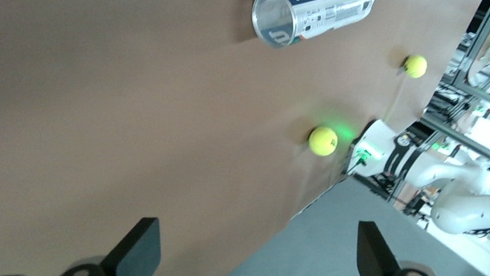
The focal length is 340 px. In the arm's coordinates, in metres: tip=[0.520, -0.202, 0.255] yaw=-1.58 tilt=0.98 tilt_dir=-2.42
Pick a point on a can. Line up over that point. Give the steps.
Can: pixel (293, 13)
Spot straight below the gripper: (62, 44)
Gap right in the image ≈ 0.238 m
Gap up in the image ≈ -0.039 m (as if seen from straight overhead; perspective puts the point's pixel above the landing spot)
Image right, in the arm's axes = (cos(yaw), sin(yaw)) = (cos(-1.58), sin(-1.58)) = (-0.009, -1.000)
Image up, in the arm's axes = (-sin(yaw), cos(yaw)) = (1.000, -0.009)
Move = gap right × image right + gap up × image up = 0.238 × (-0.009, -1.000) + (-0.039) × (1.000, -0.009) = (-0.041, -0.238) m
Target = tip + move = (0.520, -0.202) + (-0.041, -0.238) = (0.479, -0.440) m
Length of the move = √((-0.041)² + (-0.238)²) = 0.242 m
Lined up before moving (within 0.02 m)? 0.242 ≥ 0.02, so no
